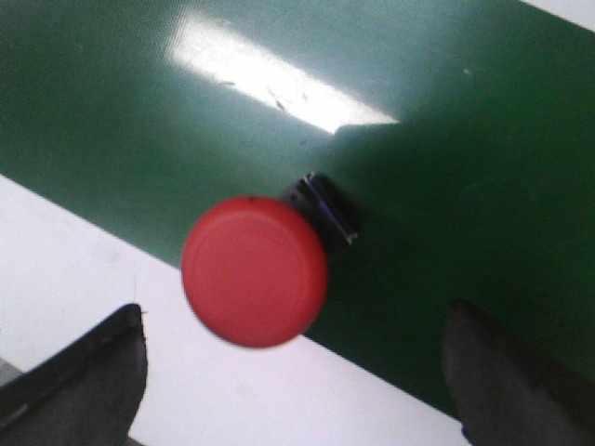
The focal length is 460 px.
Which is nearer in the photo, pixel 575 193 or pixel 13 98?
pixel 575 193

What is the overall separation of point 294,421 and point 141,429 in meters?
0.100

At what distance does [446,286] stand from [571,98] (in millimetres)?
81

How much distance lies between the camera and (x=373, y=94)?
6.86 inches

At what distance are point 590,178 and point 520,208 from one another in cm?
2.5

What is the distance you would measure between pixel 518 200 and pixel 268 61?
0.108 meters

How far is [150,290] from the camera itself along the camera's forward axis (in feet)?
0.921

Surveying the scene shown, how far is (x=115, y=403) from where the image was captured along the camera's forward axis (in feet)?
0.322

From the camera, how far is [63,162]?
0.659ft

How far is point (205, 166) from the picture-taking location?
0.622 feet

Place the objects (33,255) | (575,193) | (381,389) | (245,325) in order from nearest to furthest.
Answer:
(245,325) → (575,193) → (381,389) → (33,255)

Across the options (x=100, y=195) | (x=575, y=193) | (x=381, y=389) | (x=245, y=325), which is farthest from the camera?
(x=381, y=389)

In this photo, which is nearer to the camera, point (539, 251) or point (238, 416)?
point (539, 251)

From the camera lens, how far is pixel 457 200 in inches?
6.84

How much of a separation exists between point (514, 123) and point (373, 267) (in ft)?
0.243

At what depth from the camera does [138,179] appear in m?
0.196

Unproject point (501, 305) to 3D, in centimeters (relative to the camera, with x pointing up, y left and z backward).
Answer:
(-3.6, -7.9, -17.6)

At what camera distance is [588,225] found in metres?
0.167

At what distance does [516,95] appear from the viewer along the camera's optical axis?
165 mm

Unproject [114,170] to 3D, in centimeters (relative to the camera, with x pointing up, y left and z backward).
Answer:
(1.8, 7.7, -19.7)

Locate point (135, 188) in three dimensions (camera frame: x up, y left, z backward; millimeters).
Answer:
(10, 68, -196)

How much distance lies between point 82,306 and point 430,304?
21.8 centimetres

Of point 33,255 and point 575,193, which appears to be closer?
point 575,193
